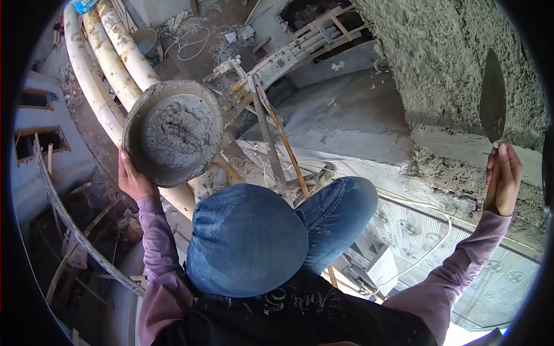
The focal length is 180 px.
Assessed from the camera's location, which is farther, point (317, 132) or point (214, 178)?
point (317, 132)

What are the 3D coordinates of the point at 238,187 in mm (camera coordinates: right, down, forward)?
(-52, 19, 203)

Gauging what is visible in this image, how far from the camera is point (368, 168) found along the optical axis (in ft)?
2.448

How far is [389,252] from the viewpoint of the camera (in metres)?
1.195

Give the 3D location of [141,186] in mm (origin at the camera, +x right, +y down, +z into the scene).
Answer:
(-287, 30, 275)

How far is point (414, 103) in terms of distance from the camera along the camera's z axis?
1.091 ft

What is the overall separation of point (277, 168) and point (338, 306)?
0.784m

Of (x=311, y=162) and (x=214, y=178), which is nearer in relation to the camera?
(x=214, y=178)

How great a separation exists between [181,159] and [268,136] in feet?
2.192

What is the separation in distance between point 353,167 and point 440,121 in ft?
1.785

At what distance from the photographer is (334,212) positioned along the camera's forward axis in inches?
16.81

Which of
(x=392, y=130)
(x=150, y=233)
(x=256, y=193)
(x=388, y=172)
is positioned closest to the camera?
(x=256, y=193)

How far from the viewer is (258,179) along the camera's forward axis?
11.615ft

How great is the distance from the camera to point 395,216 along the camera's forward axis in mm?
801

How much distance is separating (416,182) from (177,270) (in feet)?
2.593

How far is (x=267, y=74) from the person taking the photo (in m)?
1.471

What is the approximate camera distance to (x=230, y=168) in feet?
1.994

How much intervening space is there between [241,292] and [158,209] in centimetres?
26.5

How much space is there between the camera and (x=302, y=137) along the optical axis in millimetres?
1313

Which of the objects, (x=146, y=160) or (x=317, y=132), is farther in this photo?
(x=317, y=132)

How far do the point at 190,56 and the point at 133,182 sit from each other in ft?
10.464

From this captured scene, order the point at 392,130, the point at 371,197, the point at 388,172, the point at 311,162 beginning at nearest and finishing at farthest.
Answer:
the point at 371,197, the point at 388,172, the point at 392,130, the point at 311,162

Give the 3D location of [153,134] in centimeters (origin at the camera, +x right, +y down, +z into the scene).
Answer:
(-33.8, -9.5, 36.3)
